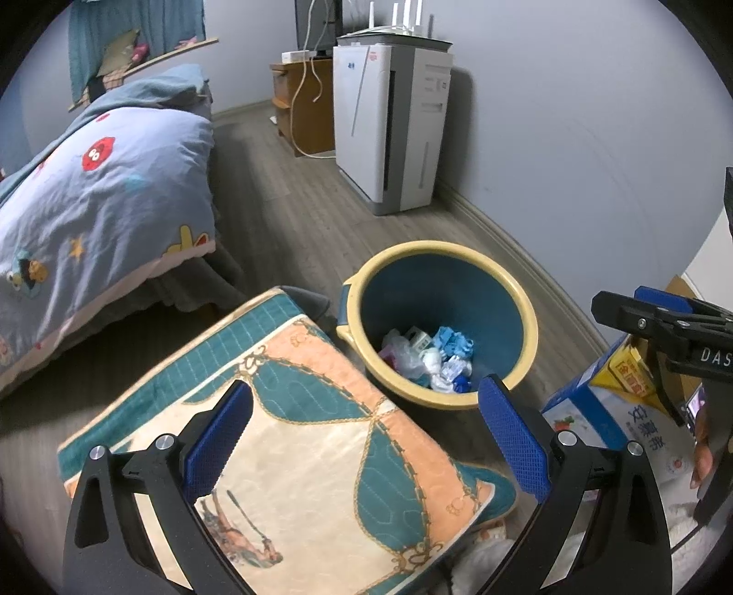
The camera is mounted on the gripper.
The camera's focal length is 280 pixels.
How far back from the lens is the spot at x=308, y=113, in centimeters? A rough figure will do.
107 centimeters
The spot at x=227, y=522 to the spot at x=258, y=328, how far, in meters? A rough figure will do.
0.25 meters
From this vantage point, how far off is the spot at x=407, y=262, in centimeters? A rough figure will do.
43 centimeters
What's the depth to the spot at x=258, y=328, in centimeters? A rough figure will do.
36 centimeters
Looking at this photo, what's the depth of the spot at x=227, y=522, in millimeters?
205 millimeters
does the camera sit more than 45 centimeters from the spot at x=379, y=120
yes
